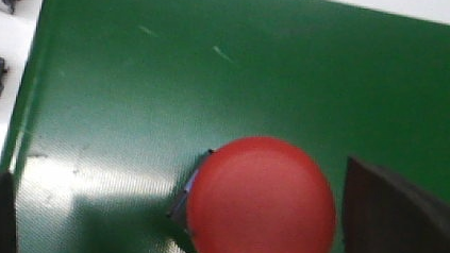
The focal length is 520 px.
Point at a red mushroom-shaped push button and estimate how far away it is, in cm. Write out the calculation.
Position in the image: (261, 212)
Opposite edges: (187, 214), (334, 214)
Apparent size = 334 − 187 = 147 px
Real size ≈ 3.5 cm
Depth = focal length × real size ÷ apparent size = 520 × 3.5 ÷ 147 = 12.4 cm
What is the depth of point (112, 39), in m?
0.218
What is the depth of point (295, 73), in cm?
21.9
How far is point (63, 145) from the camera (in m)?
0.207
